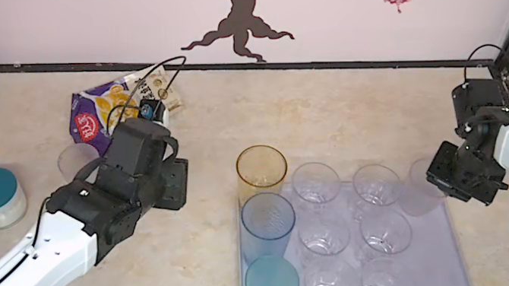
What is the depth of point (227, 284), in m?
0.916
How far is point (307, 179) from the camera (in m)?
0.995
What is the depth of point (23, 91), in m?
1.196
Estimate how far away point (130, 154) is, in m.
0.617
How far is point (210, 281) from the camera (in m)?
0.919
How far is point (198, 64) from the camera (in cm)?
125.6
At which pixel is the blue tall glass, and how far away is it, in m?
(262, 233), 0.817 m
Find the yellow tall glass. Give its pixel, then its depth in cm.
(263, 170), 90.5 cm
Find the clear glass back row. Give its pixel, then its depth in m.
(380, 239), 0.956 m
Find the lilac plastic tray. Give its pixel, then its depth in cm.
(349, 254), 94.9 cm
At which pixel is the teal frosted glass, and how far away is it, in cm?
(271, 284), 89.7 cm
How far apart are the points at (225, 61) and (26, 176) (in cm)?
49.3
